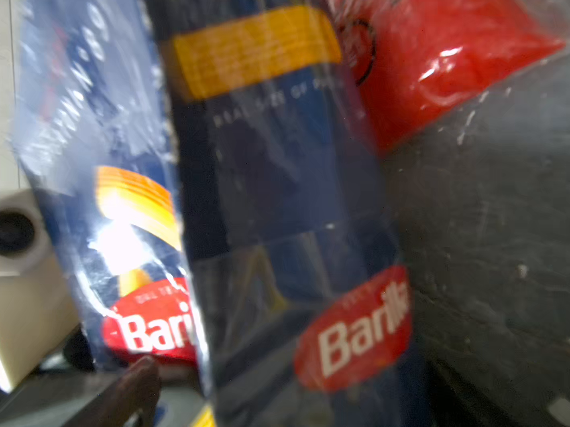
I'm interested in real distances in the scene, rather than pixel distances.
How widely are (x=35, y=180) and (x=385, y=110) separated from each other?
137 mm

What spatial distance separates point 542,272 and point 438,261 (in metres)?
0.029

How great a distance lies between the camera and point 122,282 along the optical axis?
0.325 ft

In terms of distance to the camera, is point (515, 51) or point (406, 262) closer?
point (515, 51)

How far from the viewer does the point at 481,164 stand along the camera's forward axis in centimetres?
8.8

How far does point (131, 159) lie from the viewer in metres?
0.081

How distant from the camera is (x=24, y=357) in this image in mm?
120

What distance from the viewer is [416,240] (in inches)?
4.12

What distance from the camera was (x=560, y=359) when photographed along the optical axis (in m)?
0.073

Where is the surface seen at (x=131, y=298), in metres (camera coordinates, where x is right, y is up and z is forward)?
(-0.055, -0.029, 0.098)

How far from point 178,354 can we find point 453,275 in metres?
0.101

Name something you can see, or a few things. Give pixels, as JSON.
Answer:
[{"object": "box", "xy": [278, 185]}]

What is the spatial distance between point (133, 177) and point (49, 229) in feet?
0.206

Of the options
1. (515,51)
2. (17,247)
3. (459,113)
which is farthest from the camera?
(17,247)

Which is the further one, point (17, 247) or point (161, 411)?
point (17, 247)

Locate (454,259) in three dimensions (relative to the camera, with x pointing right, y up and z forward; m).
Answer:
(0.060, -0.015, 0.094)

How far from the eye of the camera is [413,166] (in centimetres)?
10.6

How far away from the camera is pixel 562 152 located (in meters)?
0.073
